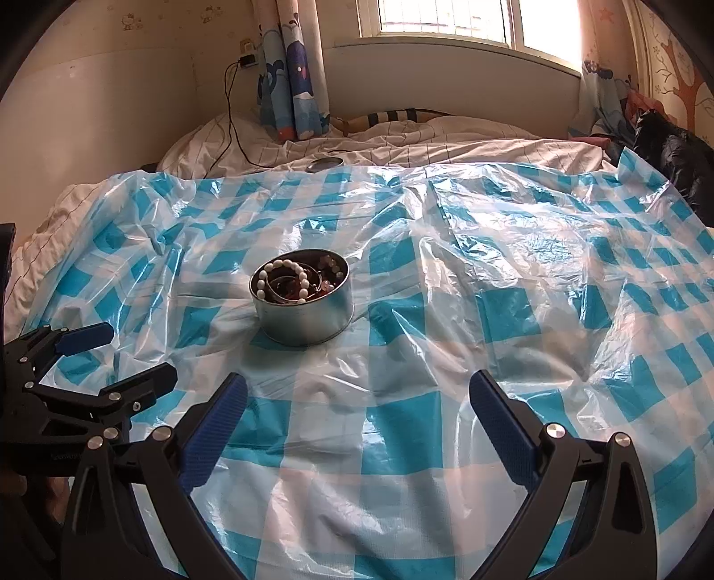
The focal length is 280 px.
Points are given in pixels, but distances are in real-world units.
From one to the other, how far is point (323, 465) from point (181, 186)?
2.129ft

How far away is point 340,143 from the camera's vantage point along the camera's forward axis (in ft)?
2.529

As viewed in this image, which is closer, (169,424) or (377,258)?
(169,424)

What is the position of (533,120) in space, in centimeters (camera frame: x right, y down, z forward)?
(74.4, -76.3, 80.3)

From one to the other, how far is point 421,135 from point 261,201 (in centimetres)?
56.5

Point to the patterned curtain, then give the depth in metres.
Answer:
(295, 80), 0.676 metres

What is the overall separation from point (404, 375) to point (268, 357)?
0.389 ft

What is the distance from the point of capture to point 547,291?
0.787ft

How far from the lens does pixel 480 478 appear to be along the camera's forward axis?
124mm

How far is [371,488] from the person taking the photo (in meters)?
0.137

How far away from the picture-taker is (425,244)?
1.062 feet

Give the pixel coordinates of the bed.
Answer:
[446, 138]

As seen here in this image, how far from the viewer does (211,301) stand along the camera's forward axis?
0.292 meters

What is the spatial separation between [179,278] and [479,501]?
40.1 centimetres

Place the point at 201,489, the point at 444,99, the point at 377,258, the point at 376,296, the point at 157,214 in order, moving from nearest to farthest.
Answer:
the point at 201,489
the point at 376,296
the point at 377,258
the point at 157,214
the point at 444,99

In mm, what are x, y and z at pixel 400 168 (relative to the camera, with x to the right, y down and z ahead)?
(103, -322, 617)

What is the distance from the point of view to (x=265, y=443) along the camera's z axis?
0.567 feet

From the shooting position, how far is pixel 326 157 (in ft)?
2.377

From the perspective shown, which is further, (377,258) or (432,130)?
(432,130)
